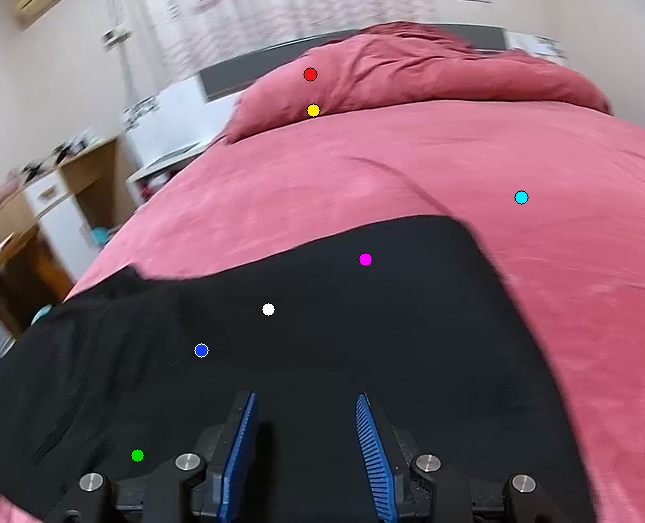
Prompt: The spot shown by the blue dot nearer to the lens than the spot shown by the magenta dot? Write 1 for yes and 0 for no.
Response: 1

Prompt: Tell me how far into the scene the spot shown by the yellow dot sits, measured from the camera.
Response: Judging by eye, the spot shown by the yellow dot is 108.4cm from the camera.

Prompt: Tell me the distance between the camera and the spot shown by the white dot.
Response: From where the picture was taken, the spot shown by the white dot is about 19.8cm away.

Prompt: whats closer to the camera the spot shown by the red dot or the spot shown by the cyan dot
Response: When the spot shown by the red dot and the spot shown by the cyan dot are compared by distance to the camera, the closer is the spot shown by the cyan dot.

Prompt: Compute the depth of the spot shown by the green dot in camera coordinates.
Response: The camera is separated from the spot shown by the green dot by 13.5cm.

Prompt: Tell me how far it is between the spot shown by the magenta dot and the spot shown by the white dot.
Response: Taking depth into account, the spot shown by the magenta dot and the spot shown by the white dot are 7.0cm apart.

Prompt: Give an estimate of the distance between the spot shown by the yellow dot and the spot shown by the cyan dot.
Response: The actual distance between the spot shown by the yellow dot and the spot shown by the cyan dot is close to 92.0cm.

